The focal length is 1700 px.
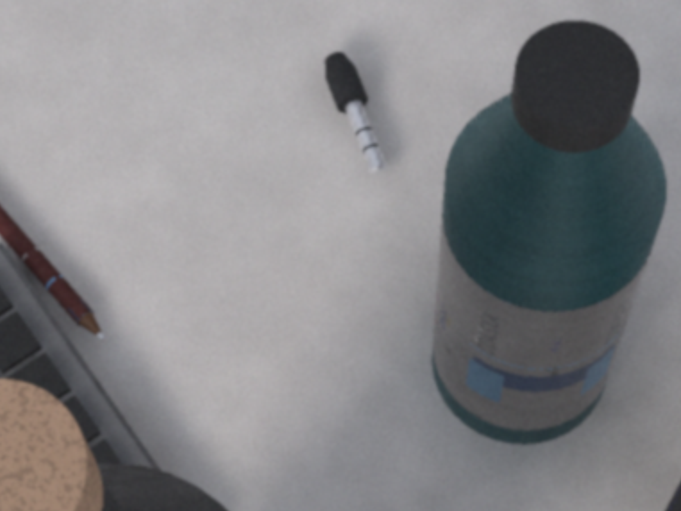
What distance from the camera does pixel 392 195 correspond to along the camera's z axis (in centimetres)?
61.6

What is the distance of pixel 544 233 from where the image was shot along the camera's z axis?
1.453 feet

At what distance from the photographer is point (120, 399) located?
58.5 cm

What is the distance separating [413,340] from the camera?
0.59 metres

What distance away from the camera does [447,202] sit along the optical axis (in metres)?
0.46

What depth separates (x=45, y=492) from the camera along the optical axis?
259 mm

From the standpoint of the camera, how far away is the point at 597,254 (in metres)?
0.45

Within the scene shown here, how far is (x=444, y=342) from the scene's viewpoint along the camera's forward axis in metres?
0.54

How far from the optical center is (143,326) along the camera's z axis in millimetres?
596
